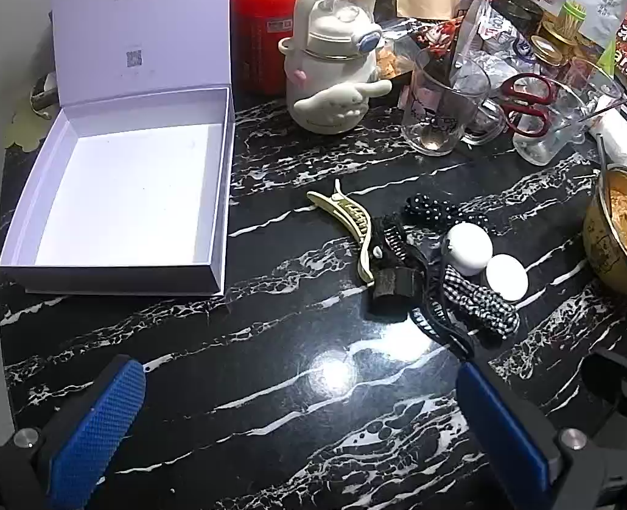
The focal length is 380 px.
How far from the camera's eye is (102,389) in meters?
0.089

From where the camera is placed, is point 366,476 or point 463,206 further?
point 463,206

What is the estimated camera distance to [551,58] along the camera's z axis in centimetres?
41.4

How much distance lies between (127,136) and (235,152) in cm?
14.8

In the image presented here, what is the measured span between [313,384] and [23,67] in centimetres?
64.2

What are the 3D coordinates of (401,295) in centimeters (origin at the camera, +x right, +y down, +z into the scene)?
(7.3, 3.3, 30.4)

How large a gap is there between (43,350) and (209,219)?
222 millimetres

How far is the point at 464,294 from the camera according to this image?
33.0 cm

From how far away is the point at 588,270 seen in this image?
0.374 metres

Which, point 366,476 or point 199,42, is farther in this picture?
point 199,42

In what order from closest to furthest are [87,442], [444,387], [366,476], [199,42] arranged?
[87,442] < [366,476] < [444,387] < [199,42]

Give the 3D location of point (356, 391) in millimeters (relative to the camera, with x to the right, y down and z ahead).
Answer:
(37, 116, 302)

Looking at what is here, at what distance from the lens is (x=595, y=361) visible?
0.110 metres

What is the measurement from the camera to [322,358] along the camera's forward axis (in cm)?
31.4

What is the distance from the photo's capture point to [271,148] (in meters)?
0.422

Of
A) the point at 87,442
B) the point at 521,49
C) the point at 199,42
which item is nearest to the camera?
the point at 87,442

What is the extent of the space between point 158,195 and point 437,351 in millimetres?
326

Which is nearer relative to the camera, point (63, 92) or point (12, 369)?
point (12, 369)

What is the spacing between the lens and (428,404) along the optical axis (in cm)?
30.0

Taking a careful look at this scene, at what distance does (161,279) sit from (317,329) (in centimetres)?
14.3

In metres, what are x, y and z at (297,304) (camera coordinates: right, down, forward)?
(-0.014, 0.045, 0.336)

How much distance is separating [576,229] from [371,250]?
0.296 m

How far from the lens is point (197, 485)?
254 millimetres
